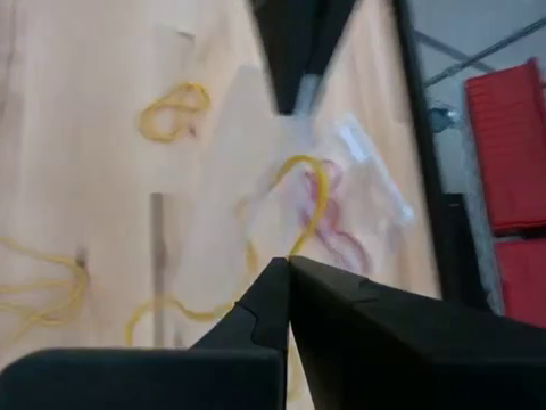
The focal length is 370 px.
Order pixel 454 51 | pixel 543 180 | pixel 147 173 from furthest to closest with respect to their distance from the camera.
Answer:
1. pixel 454 51
2. pixel 543 180
3. pixel 147 173

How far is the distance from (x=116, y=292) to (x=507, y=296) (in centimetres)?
124.3

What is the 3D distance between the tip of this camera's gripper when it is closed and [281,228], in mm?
243

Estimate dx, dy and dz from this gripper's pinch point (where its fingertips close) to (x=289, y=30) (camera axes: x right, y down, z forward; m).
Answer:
(0.001, -0.073, 0.004)

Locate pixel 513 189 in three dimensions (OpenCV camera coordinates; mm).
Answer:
(759, -48, 1204)

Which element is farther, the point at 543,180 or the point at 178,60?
the point at 543,180

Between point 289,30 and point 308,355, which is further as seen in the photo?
point 289,30

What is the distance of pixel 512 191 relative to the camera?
1.204 meters

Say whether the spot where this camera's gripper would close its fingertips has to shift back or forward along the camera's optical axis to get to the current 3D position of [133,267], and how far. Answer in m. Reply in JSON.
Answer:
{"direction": "forward", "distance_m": 0.159}

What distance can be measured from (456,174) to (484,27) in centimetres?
171.0

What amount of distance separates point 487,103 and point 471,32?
1.504 metres

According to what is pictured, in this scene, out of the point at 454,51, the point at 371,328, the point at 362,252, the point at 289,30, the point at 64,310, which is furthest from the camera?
the point at 454,51

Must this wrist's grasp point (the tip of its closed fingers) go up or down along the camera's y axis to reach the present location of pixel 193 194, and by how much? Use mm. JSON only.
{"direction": "up", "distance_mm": 28}

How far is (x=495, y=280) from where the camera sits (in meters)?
1.187

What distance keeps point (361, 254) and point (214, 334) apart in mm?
359

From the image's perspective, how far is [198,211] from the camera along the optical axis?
30.8cm

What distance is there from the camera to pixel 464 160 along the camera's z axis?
1.365 metres

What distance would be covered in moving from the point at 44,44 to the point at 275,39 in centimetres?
23.3

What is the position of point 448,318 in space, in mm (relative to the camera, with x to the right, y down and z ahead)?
(26, 17, 56)

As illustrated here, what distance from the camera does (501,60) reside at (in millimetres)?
1406

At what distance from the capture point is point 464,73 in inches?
54.68

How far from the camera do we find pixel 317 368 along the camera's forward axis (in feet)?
0.216

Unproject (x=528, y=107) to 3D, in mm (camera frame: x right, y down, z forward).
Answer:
(826, -315, 1237)

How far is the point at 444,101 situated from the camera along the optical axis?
162.6cm

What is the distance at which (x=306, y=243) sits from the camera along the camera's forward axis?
366 millimetres

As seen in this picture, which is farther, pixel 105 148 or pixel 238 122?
pixel 238 122

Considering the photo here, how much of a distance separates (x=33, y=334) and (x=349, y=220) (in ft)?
0.995
